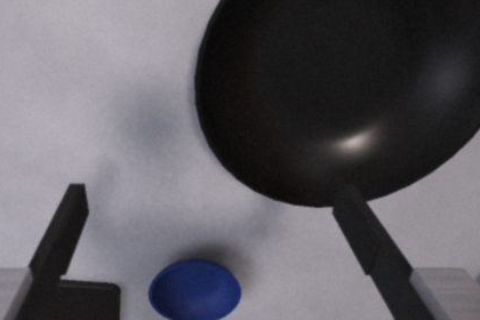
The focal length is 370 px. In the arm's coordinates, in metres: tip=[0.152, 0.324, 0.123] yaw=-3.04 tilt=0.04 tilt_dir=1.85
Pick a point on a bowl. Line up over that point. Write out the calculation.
Bowl: pixel (344, 61)
Where the gripper would land: (203, 122)
Offset right in the picture ~ 0.095 m
Offset up in the picture ~ 0.026 m
Picture right, in the arm's axes = (cos(yaw), sin(yaw)) = (cos(-3.04), sin(-3.04)) = (-0.995, -0.101)
Picture up, in the arm's axes = (-sin(yaw), cos(yaw)) = (0.101, -0.995)
Move = offset right * picture right + offset up * picture up = 0.095 * (-0.995, -0.101) + 0.026 * (0.101, -0.995) = (-0.092, -0.035) m
New position = tip + move = (0.152, 0.324) + (-0.092, -0.035) = (0.060, 0.289) m
Length of the move = sqrt((-0.092)**2 + (-0.035)**2) = 0.098 m
Already lined up (within 0.02 m)? 0.098 >= 0.02, so no
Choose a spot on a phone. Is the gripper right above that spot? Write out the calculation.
Phone: pixel (82, 306)
Where the gripper would land: (203, 122)
Offset right in the picture ~ -0.115 m
Offset up in the picture ~ -0.219 m
Picture right, in the arm's axes = (cos(yaw), sin(yaw)) = (cos(-3.04), sin(-3.04)) = (-0.995, -0.101)
Picture up, in the arm's axes = (-sin(yaw), cos(yaw)) = (0.101, -0.995)
Move = offset right * picture right + offset up * picture up = -0.115 * (-0.995, -0.101) + (-0.219) * (0.101, -0.995) = (0.092, 0.230) m
New position = tip + move = (0.152, 0.324) + (0.092, 0.230) = (0.244, 0.554) m
Length of the move = sqrt(0.092**2 + 0.230**2) = 0.248 m
Lined up (within 0.02 m)? 0.248 >= 0.02, so no
